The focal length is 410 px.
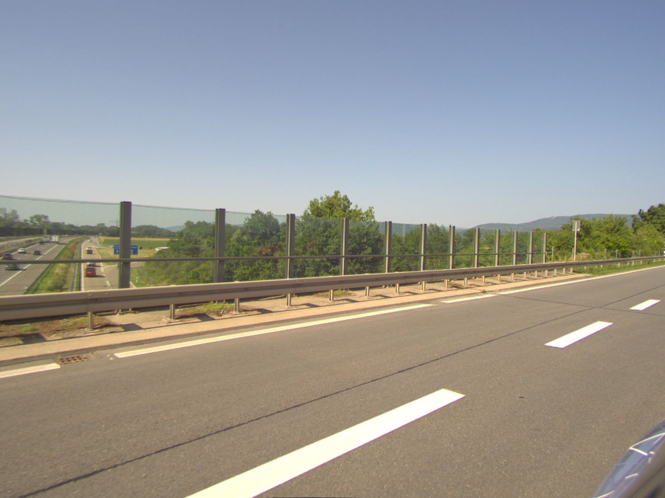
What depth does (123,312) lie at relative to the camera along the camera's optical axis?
24.3ft

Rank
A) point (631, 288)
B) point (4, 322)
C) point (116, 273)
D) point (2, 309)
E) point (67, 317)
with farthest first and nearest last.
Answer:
point (631, 288), point (116, 273), point (67, 317), point (4, 322), point (2, 309)

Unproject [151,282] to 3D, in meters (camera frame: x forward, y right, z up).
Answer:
(7.99, -3.59, -0.64)

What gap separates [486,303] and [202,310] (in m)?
7.04

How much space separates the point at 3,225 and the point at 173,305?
2.89 meters

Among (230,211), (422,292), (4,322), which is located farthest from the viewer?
(422,292)

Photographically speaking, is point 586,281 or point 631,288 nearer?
point 631,288

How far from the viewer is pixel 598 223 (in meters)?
35.0

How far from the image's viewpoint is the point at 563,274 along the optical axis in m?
20.8

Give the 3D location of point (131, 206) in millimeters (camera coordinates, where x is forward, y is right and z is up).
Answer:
(7569, -3788, 762)

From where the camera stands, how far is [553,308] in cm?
1003

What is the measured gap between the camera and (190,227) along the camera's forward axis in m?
8.40

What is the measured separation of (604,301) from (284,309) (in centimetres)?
914

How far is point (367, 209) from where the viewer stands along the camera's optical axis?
38982mm

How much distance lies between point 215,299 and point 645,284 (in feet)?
57.4

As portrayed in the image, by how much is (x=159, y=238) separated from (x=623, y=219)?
150 ft

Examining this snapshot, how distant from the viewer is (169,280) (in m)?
8.24

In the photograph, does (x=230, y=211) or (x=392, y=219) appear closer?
(x=230, y=211)

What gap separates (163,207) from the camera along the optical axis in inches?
317

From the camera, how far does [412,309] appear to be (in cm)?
954

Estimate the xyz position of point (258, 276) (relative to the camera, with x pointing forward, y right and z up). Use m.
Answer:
(9.79, -1.78, -0.64)

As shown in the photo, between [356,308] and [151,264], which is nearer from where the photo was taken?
[151,264]

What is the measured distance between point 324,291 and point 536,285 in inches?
366
